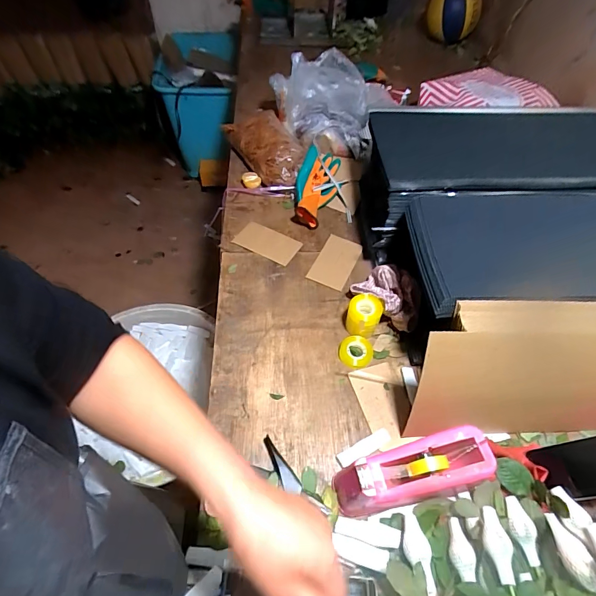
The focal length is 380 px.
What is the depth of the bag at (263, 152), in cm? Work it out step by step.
Edges: (239, 121), (293, 185)
Real span ≈ 21.4 cm
Apparent span = √((293 - 239)² + (185 - 121)²) = 84 px
Distance from the camera = focal length × real span / apparent span = 380 × 21.4 / 84 = 96.8 cm
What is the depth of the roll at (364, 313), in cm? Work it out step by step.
Edges: (366, 293), (366, 338)
Real span ≈ 8.2 cm
Apparent span = 338 - 293 = 45 px
Distance from the camera = focal length × real span / apparent span = 380 × 8.2 / 45 = 69.2 cm
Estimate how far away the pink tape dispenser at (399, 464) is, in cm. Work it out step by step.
Edges: (337, 499), (491, 449)
Real span ≈ 21.7 cm
Apparent span = √((491 - 337)² + (499 - 449)²) = 162 px
Distance from the camera = focal length × real span / apparent span = 380 × 21.7 / 162 = 50.9 cm
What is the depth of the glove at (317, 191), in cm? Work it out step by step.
Edges: (330, 154), (300, 223)
Real span ≈ 17.9 cm
Apparent span = √((330 - 300)² + (223 - 154)²) = 75 px
Distance from the camera = focal length × real span / apparent span = 380 × 17.9 / 75 = 90.7 cm
